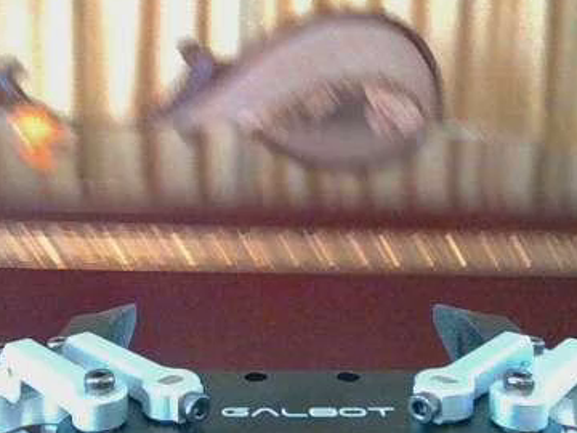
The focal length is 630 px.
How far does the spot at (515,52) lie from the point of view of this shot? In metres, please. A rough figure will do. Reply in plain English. Looking through the camera, the spot at (515,52) is about 2.56 m away.
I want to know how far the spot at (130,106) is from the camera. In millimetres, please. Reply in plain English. The spot at (130,106) sits 2463 mm from the camera.
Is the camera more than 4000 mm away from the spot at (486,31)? no
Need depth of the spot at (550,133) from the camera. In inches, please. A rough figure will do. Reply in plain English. Seen from the camera, the spot at (550,133) lies at a depth of 101 in.
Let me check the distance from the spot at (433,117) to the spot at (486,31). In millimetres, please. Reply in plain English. The distance of the spot at (433,117) from the spot at (486,31) is about 797 mm.
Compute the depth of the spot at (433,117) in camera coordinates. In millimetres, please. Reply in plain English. The depth of the spot at (433,117) is 1975 mm.
